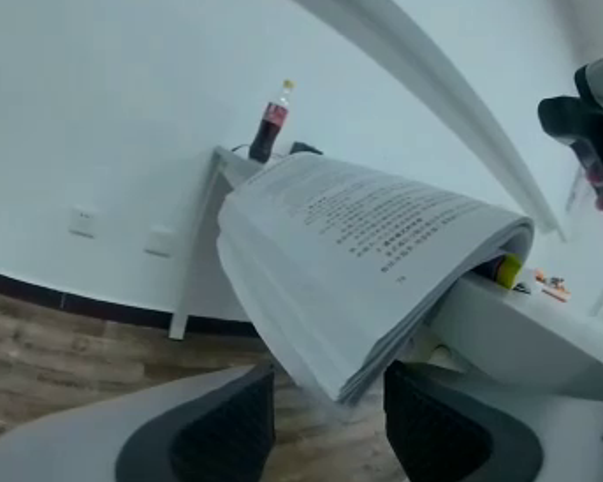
Prompt: Could you check which is nearer to the camera, the spot at pixel (269, 118) or the spot at pixel (162, 250)?
Response: The spot at pixel (269, 118).

Prompt: How far is the spot at pixel (533, 171) from where the picture was taken?
Response: Approx. 149 centimetres.

Prompt: Which is nearer in depth, the spot at pixel (132, 183) or the spot at pixel (146, 303)?
Response: The spot at pixel (132, 183).

Prompt: In this picture, how far from the camera is the spot at pixel (475, 53)?
Response: Approx. 94 centimetres.

Prompt: How much is the distance from the spot at pixel (132, 183) to the spot at pixel (435, 32)?
Response: Approx. 127 centimetres.

Prompt: If you measured straight from the spot at pixel (533, 171) to the spot at pixel (475, 53) with a ruler, what would you get?
Response: Approx. 111 centimetres.

Prompt: I want to know how far the spot at pixel (162, 250) is from the spot at pixel (269, 118).
Response: Approx. 60 centimetres.

